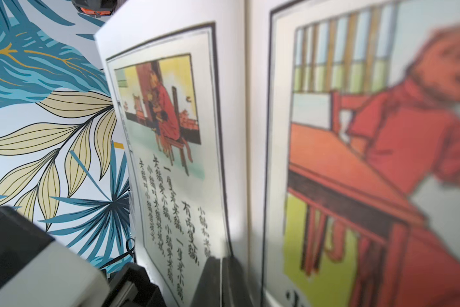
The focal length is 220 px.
The alignment correction needed for the book in the tool frame is 25 mm to the right and 74 mm up.
